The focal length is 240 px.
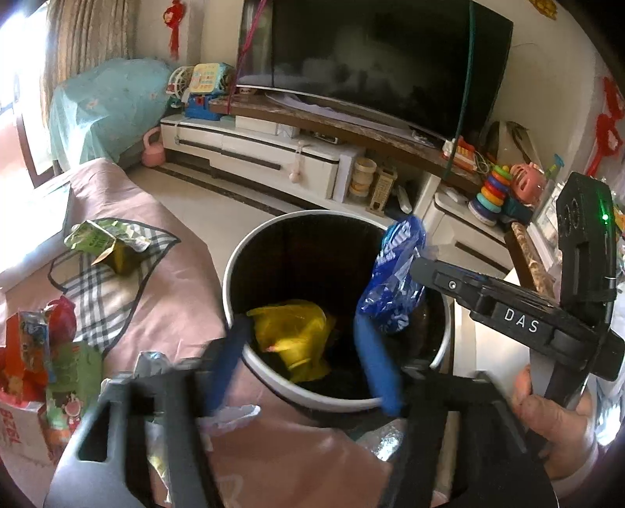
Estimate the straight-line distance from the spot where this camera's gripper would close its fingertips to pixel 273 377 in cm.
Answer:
4.2

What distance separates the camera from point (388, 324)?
183 millimetres

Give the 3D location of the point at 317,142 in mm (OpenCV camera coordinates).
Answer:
(72, -501, 970)

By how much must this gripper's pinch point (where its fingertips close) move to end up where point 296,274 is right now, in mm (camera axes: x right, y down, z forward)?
(-5, -14, 158)

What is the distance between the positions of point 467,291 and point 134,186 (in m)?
0.483

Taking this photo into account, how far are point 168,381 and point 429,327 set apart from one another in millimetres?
213

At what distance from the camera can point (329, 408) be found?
13.4cm

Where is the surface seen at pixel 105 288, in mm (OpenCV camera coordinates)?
(-194, 32, 181)

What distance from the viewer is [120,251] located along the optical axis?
7.12 inches

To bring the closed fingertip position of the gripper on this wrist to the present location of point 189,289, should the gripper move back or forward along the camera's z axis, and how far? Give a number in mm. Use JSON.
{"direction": "forward", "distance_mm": 63}

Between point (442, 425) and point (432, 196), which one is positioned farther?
point (432, 196)

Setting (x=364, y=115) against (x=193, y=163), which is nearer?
(x=364, y=115)

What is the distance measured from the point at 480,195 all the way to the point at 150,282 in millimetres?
991

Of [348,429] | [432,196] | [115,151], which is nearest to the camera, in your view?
[348,429]

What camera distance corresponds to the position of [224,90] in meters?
1.050

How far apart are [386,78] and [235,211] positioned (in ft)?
2.948

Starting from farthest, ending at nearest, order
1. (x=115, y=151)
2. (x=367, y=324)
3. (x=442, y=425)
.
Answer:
(x=115, y=151) > (x=367, y=324) > (x=442, y=425)

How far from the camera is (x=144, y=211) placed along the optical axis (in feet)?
0.858

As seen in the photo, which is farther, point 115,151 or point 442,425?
point 115,151

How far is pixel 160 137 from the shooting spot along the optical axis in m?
1.225

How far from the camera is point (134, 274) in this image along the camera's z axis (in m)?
0.195

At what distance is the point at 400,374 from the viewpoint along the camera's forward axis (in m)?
0.072

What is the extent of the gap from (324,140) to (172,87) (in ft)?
3.373

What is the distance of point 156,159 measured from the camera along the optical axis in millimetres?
1261

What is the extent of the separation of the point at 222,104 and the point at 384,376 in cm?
121.1

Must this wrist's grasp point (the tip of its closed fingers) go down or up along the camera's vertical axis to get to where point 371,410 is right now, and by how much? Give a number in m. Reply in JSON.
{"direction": "down", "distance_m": 0.075}

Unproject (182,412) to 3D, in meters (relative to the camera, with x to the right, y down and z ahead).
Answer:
(-0.033, 0.043, 0.051)
